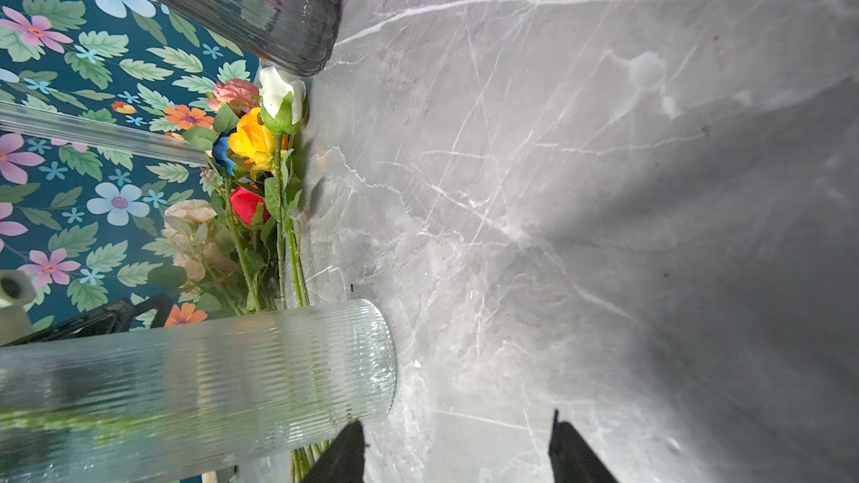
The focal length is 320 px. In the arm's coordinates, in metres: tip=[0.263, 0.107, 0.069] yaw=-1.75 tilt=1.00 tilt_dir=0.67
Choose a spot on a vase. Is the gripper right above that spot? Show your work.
Vase: at (195, 374)
Spot straight below the gripper: (559, 397)
Error right in the picture ≈ -0.142 m
Error up in the picture ≈ 0.001 m
Picture right, in the arm's axes = (cos(yaw), sin(yaw)) = (cos(-1.75), sin(-1.75)) = (-0.178, -0.984)
Picture up, in the arm's axes = (-sin(yaw), cos(yaw)) = (0.984, -0.178)
Move = error right × picture right + error up × picture up = -0.142 × (-0.178, -0.984) + 0.001 × (0.984, -0.178) = (0.026, 0.140) m
Target = tip + move = (0.263, 0.107) + (0.026, 0.140) = (0.289, 0.247) m
Length of the move = √(0.026² + 0.140²) = 0.142 m
Lined up (within 0.02 m)? 0.142 ≥ 0.02, so no
